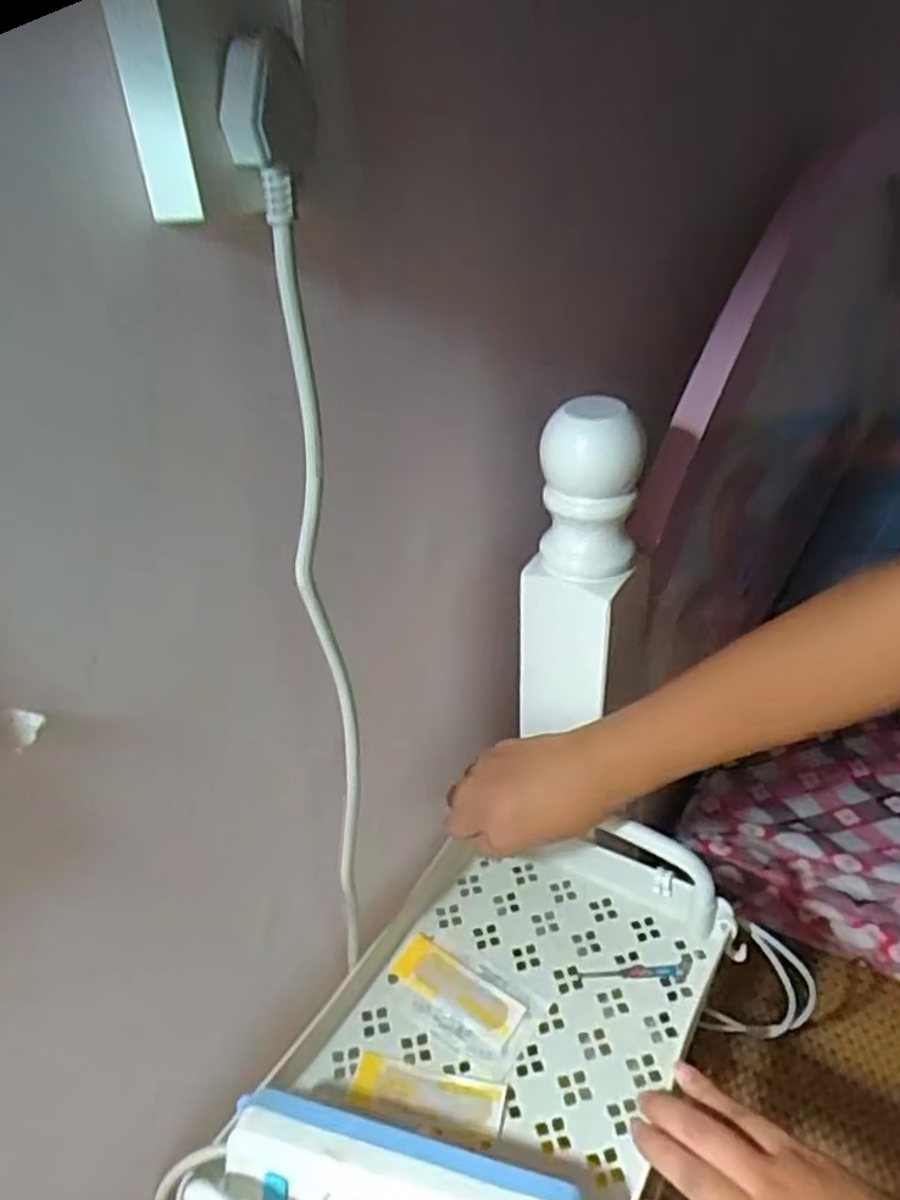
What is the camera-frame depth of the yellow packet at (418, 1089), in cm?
44.5
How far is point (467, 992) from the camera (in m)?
0.495
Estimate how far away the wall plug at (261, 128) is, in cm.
24.6
